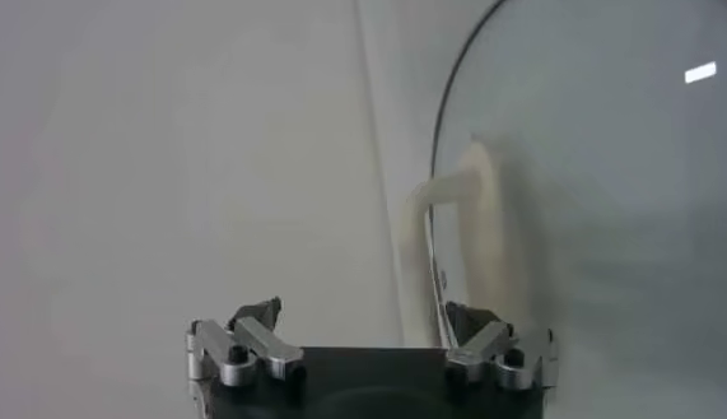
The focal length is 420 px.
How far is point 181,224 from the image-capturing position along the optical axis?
0.459m

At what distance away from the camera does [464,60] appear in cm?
28.9

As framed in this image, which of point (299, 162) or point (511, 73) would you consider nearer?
point (511, 73)

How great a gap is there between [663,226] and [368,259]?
34.9cm

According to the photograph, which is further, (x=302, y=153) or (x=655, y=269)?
(x=302, y=153)

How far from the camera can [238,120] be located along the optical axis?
485 mm

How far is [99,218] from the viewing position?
17.47 inches

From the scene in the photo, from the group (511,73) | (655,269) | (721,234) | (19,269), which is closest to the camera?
(721,234)

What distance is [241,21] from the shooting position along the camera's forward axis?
499mm

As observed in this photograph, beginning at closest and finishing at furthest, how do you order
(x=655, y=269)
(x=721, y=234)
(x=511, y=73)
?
(x=721, y=234)
(x=655, y=269)
(x=511, y=73)

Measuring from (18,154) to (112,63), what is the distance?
142 millimetres

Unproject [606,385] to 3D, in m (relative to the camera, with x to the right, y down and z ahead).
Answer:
(0.117, 0.085, 0.206)

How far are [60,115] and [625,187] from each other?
20.83 inches

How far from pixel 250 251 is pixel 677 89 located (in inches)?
16.04

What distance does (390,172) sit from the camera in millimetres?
483

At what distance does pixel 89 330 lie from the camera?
1.410 ft

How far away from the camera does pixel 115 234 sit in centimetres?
44.5

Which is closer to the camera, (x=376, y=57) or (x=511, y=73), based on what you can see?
(x=511, y=73)

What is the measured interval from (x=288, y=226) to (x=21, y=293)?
28.7 cm

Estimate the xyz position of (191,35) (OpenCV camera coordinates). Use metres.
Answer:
(-0.203, -0.206, 0.486)

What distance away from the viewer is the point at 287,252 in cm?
47.7

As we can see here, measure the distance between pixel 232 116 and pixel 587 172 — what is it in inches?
15.55

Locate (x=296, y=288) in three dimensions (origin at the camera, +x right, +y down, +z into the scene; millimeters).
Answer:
(-77, 89, 474)
